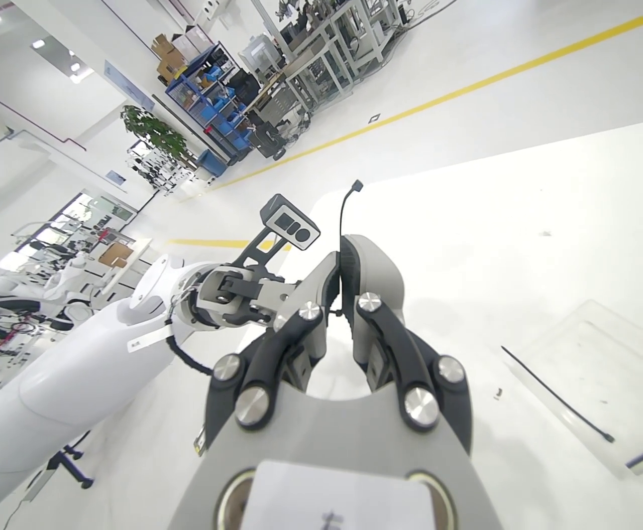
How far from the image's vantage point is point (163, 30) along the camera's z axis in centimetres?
375.1

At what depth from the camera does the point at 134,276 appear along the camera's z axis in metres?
2.471

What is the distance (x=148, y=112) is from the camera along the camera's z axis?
13.816 feet

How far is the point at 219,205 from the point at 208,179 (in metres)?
1.739

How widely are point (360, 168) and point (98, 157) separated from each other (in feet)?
20.602

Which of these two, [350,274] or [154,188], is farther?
[154,188]

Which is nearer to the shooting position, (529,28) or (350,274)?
(350,274)

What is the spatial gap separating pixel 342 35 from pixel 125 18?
134.95 inches

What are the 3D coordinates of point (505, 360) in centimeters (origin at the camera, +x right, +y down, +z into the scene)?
(17.9, 12.3, 24.4)

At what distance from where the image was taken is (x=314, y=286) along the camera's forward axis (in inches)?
3.92

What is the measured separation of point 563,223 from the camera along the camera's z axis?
0.955ft

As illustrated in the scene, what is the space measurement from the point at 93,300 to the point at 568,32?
4.514 meters

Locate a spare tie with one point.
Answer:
[553,393]

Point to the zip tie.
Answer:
(357,186)

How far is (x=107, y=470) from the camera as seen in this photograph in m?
1.653

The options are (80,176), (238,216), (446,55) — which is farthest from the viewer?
(80,176)

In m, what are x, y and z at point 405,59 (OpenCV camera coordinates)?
(0.852, -2.479, 2.941)

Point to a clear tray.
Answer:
[603, 325]

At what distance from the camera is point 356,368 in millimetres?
326

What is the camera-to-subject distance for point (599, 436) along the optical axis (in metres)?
0.184
